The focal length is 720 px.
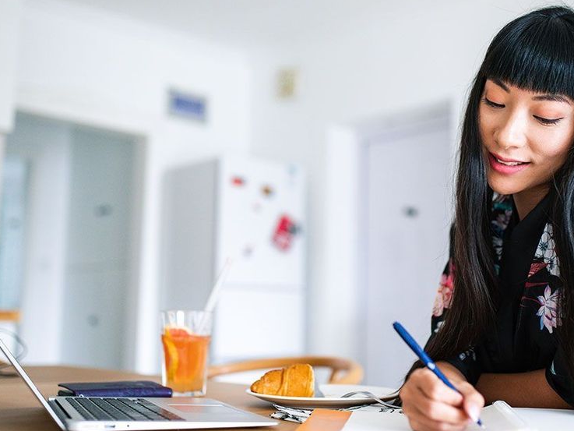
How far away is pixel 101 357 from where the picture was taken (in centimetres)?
496

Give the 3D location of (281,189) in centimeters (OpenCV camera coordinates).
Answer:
(-3, -16, 438)

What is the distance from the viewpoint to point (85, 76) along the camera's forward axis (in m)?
4.33

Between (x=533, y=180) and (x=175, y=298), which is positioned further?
(x=175, y=298)

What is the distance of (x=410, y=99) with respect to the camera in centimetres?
395

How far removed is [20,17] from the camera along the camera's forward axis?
3.73 meters

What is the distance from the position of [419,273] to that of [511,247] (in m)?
2.93

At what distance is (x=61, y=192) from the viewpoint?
19.3 ft

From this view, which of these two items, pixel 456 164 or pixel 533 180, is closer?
pixel 533 180

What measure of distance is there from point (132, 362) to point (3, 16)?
6.85 feet

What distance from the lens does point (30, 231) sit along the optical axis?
577 cm

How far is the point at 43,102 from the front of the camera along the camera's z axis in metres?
4.13

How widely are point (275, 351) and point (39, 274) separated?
2.38m

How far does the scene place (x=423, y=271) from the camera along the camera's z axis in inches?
157

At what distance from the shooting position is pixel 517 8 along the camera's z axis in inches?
137

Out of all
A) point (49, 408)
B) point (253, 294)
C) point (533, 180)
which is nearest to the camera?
point (49, 408)

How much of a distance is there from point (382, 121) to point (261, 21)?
96cm

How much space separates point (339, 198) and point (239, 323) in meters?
0.98

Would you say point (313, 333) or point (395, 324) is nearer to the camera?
point (395, 324)

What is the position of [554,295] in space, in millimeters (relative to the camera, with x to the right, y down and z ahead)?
(364, 109, 953)

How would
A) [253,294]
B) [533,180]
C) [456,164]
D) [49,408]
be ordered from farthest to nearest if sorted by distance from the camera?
[253,294] > [456,164] > [533,180] > [49,408]

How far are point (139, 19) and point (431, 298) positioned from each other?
2428mm

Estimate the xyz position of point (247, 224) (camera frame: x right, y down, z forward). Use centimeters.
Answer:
(-23, 5, 421)
